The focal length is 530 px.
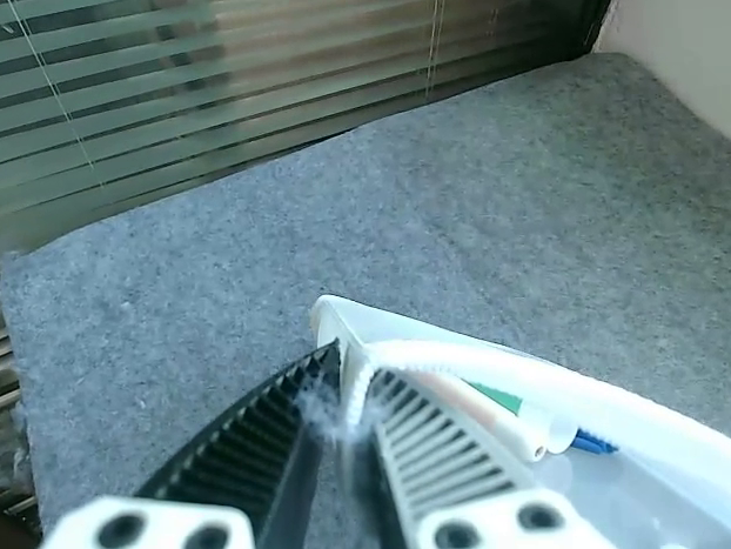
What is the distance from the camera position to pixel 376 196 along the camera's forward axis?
43.3 cm

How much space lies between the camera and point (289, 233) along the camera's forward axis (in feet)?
1.348

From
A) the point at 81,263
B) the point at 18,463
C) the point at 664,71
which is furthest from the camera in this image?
the point at 664,71

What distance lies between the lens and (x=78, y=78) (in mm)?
357

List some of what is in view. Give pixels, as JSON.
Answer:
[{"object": "translucent white pouch", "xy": [599, 437]}]

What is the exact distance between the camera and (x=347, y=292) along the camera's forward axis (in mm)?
376

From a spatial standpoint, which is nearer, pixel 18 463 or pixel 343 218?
pixel 18 463

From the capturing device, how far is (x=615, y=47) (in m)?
0.539

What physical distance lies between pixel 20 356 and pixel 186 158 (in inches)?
7.58

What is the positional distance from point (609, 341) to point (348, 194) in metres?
0.222

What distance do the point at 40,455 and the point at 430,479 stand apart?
310 millimetres

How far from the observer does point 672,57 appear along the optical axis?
1.595ft

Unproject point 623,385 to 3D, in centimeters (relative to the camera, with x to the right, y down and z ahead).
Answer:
(15.9, 6.8, 33.0)

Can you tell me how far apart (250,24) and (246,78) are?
42 mm

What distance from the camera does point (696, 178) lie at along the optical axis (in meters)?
0.438

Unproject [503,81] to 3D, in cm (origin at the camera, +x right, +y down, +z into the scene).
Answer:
(13.6, -19.0, 52.5)

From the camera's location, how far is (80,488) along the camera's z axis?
0.983 feet

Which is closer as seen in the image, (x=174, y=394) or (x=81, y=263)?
(x=174, y=394)
